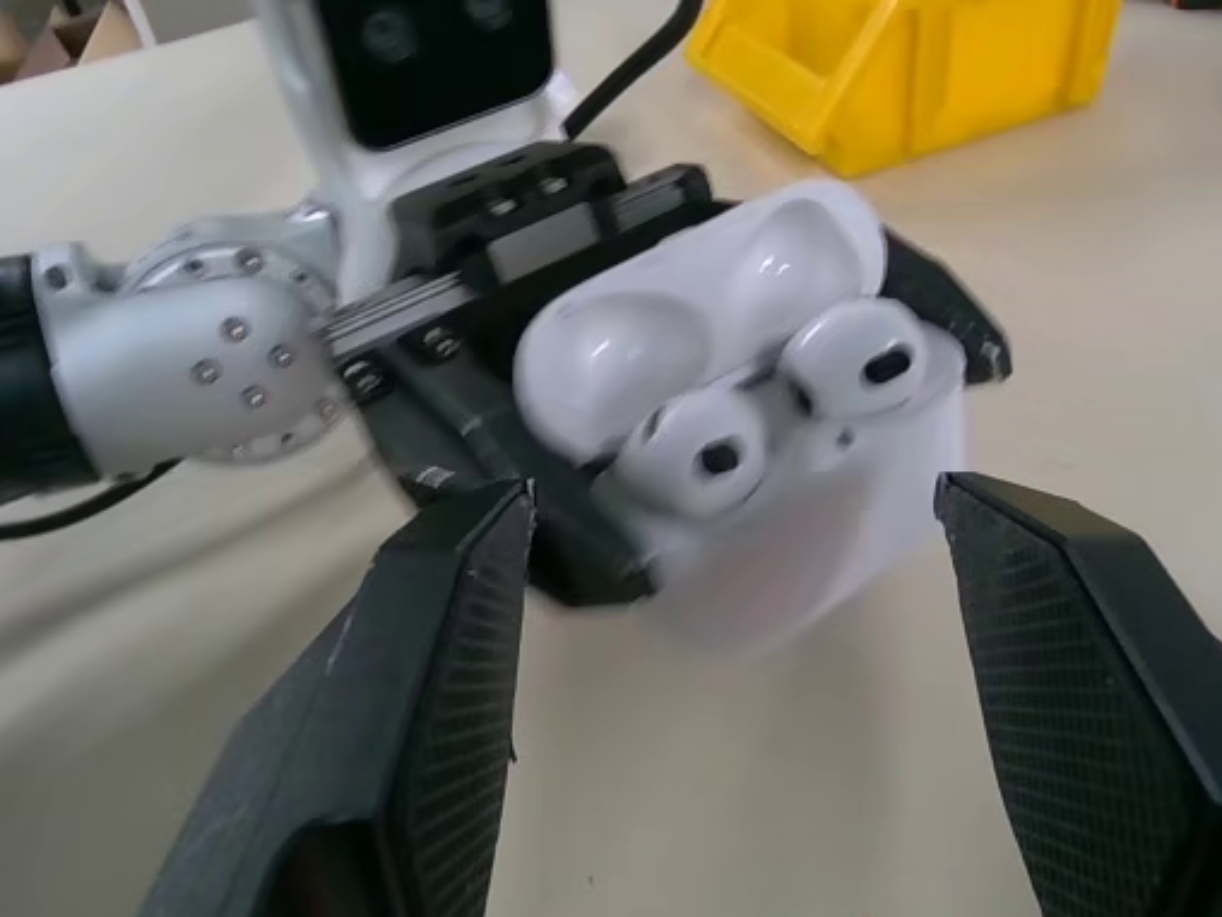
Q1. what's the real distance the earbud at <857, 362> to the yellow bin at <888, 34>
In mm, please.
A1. Straight line: 304 millimeters.

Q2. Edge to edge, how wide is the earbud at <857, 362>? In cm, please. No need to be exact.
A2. Looks like 2 centimeters.

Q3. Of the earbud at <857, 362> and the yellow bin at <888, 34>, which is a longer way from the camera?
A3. The yellow bin is further away.

